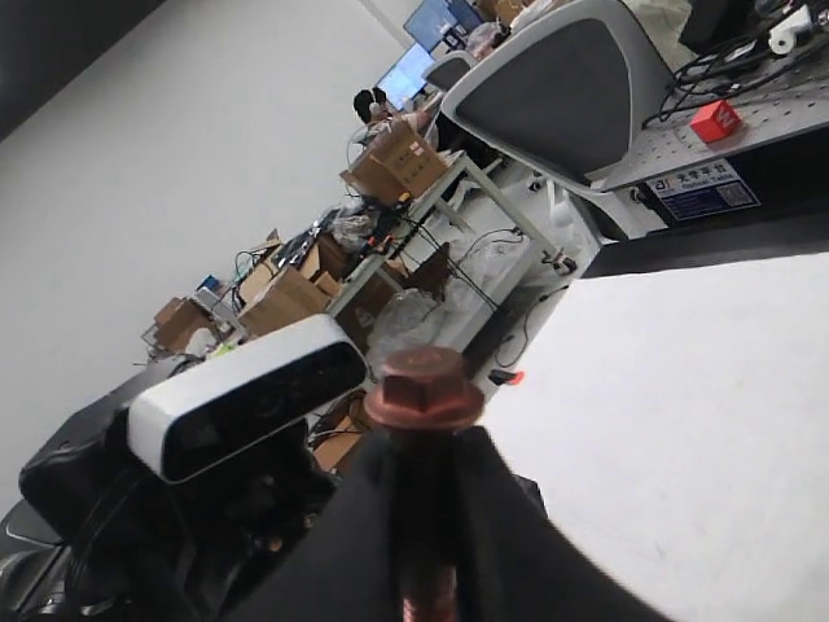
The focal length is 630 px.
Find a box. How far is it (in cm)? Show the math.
Location: (398, 162)
Opposite edges: (370, 195), (425, 140)
Span in the image = √((425 - 370)² + (195 - 140)²) = 78 px
Real span ≈ 27.9 cm
Depth = focal length · real span / span in the image = 630 · 27.9 / 78 = 225.3 cm
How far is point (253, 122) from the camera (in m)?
3.494
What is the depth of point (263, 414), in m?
0.229
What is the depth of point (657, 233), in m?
0.791
